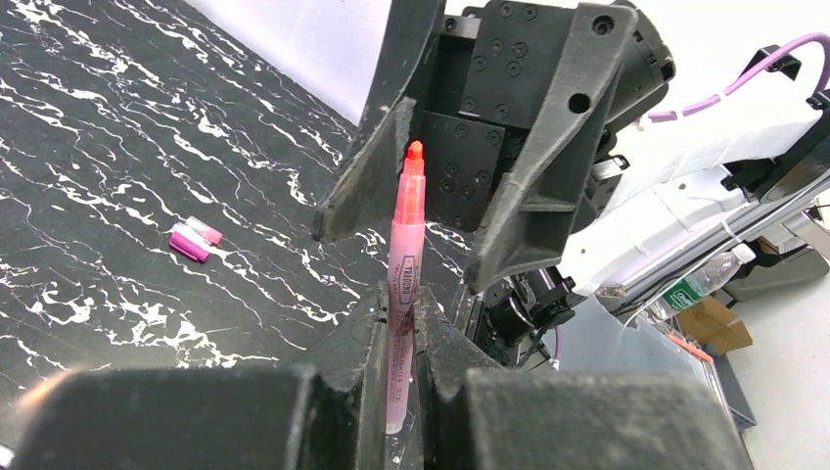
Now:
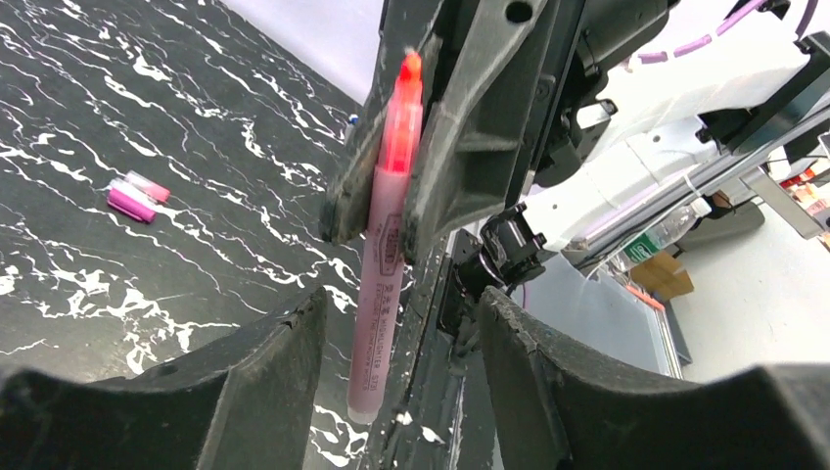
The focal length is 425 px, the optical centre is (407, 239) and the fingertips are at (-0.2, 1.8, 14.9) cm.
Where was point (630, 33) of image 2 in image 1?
[632, 102]
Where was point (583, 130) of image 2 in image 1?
[597, 183]
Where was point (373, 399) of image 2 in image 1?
[398, 411]
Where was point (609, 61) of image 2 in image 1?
[615, 124]
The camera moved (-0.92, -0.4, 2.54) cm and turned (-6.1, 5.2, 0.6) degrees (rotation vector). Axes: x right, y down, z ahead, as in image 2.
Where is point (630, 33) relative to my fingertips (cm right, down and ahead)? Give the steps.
Match in image 1: (632, 102)
Lens distortion: small
Corrected for the turn = (632, 102) rotated by (6.1, -5.2, -0.6) degrees = (591, 55)
Parallax in x = 591 - 630 = -39 px
Pixels from centre = 591 - 407 = 184 px
Depth = (focal length * move right - pixels from centre * move ahead) / parallax = (425 * (-0.92) - 184 * 2.54) / (-39) = (-391 - 467.36) / (-39) = -858.36 / (-39) = 22.0 cm
Right of the camera ≈ 11.7 cm
Down from the camera ≈ -10.8 cm
From the fingertips = (right, down, depth) - fingertips = (11.7, -10.8, 22.0) - (-0.2, 1.8, 14.9) = (11.9, -12.6, 7.1) cm
Between the fingers? no
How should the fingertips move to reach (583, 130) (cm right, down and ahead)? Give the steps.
Match in image 1: (597, 183)
Lens distortion: small
Corrected for the turn = (597, 183) rotated by (6.1, -5.2, -0.6) degrees = (555, 137)
Parallax in x = 555 - 583 = -28 px
Pixels from centre = 555 - 407 = 148 px
Depth = (focal length * move right - pixels from centre * move ahead) / parallax = (425 * (-0.92) - 148 * 2.54) / (-28) = (-391 - 375.92) / (-28) = -766.92 / (-28) = 27.4 cm
Right of the camera ≈ 11.5 cm
Down from the camera ≈ -7.0 cm
From the fingertips = (right, down, depth) - fingertips = (11.5, -7.0, 27.4) - (-0.2, 1.8, 14.9) = (11.7, -8.8, 12.5) cm
Between the fingers? no
